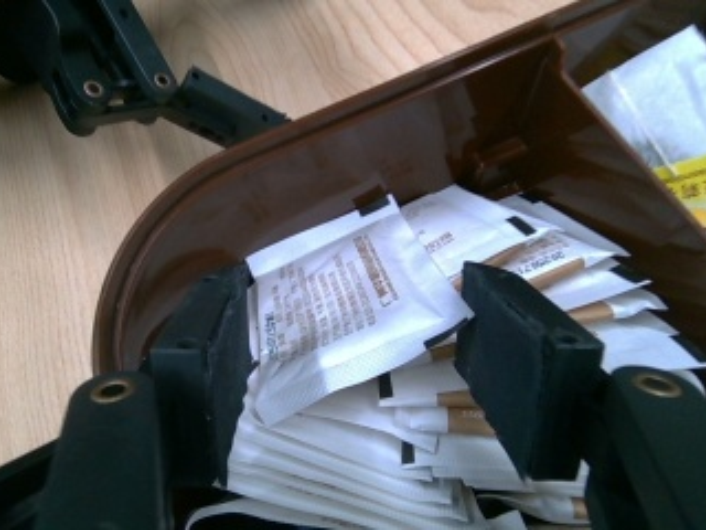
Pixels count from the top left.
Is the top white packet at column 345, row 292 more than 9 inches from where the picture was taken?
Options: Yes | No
No
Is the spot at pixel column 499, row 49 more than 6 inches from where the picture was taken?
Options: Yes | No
No
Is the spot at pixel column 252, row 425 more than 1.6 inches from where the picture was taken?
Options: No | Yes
Yes
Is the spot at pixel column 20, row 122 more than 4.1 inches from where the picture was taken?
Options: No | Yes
Yes
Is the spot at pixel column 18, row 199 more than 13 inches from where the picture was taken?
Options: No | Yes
No
